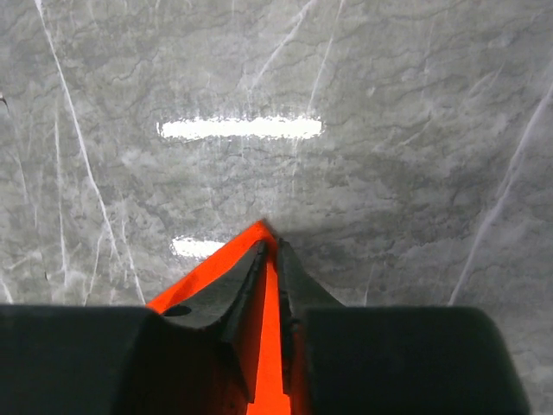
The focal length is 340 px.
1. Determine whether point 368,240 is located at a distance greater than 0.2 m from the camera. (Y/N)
N
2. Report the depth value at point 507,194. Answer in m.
0.120 m
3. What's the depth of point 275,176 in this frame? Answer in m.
0.144 m
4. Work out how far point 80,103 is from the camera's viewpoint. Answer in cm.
16.3 cm
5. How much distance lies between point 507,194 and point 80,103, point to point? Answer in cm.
18.9 cm
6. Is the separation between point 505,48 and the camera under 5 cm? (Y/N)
N
